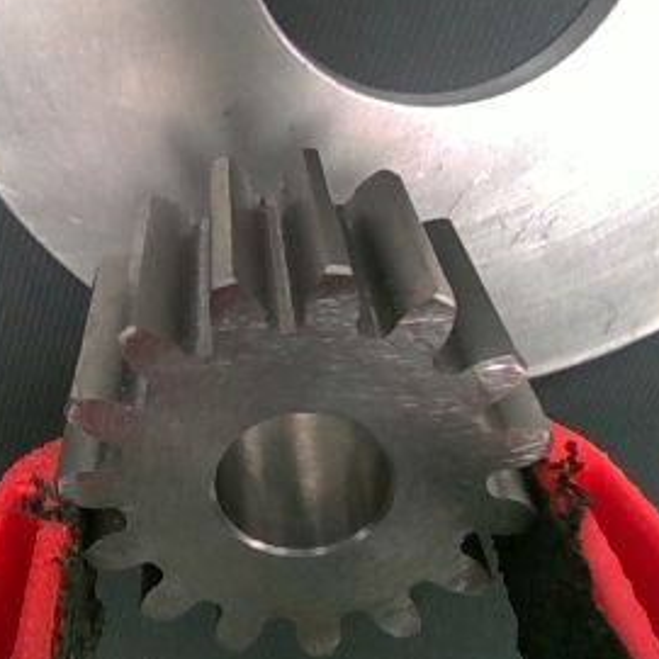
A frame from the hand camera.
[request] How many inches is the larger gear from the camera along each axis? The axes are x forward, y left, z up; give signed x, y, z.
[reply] (3.4, -0.1, -1.0)
